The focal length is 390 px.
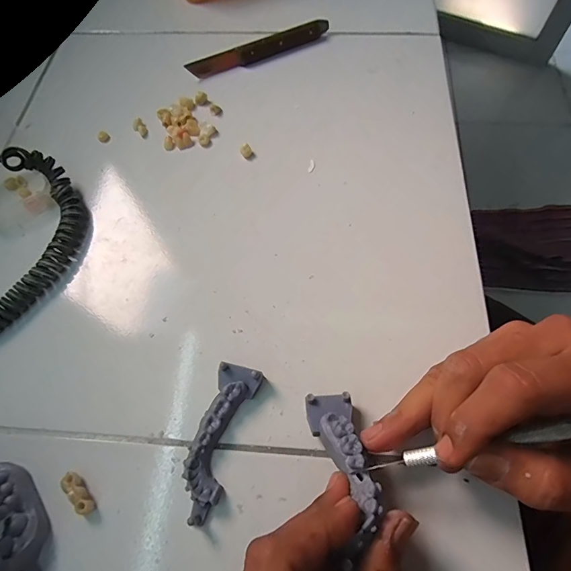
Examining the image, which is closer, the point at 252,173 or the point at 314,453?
the point at 314,453

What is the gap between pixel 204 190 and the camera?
0.320 metres

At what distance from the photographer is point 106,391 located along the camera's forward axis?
9.95 inches

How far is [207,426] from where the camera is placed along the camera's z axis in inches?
9.06

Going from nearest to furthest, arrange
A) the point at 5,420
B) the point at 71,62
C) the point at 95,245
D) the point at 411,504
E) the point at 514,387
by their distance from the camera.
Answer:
the point at 514,387, the point at 411,504, the point at 5,420, the point at 95,245, the point at 71,62

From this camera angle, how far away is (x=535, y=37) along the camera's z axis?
1.393 m

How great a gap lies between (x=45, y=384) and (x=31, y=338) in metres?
0.037

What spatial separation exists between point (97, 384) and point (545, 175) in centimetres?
183.0

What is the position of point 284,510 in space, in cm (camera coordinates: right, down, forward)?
(-0.1, 12.7, 21.9)

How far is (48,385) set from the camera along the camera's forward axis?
0.842ft

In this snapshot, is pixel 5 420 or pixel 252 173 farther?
pixel 252 173

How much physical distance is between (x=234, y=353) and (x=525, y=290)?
3.600ft

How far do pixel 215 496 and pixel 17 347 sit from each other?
172 mm

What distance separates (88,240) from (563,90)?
166.1cm

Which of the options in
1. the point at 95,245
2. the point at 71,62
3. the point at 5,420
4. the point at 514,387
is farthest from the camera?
the point at 71,62

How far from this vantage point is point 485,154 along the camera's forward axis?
161.3cm

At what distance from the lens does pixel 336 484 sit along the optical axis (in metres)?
0.197

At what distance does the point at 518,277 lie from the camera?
3.645 ft

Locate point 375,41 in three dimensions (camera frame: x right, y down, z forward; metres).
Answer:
(0.091, -0.248, 0.393)

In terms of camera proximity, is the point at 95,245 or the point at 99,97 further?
the point at 99,97

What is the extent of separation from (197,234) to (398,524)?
0.230 meters

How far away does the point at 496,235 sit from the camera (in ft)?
3.788

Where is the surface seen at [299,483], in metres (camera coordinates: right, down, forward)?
(0.008, 0.115, 0.225)
